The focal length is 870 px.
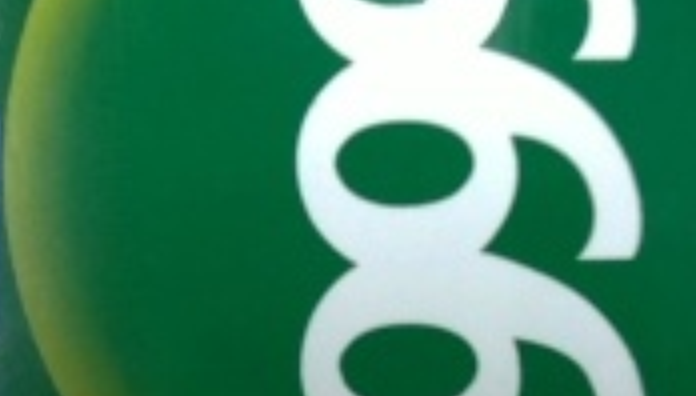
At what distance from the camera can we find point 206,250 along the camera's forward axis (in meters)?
0.067

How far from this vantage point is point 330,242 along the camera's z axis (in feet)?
0.218

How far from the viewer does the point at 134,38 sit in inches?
2.72

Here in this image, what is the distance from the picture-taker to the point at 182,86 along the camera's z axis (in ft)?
0.225

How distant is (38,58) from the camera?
69mm

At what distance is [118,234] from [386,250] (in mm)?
21

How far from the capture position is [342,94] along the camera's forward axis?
0.222ft

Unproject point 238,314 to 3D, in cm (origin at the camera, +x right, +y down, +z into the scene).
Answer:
(-0.8, 0.9, 6.6)

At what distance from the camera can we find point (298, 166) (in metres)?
0.067

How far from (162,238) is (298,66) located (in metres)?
0.017

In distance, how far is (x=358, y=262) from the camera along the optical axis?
0.066m

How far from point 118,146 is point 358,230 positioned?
0.020 m

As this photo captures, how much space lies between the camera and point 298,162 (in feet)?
0.220

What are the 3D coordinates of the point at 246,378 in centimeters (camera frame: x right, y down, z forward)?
(-0.8, 1.4, 6.6)

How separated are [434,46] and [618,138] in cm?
1.6

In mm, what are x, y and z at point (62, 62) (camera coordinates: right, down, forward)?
(-22, -11, 69)

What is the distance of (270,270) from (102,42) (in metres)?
0.022
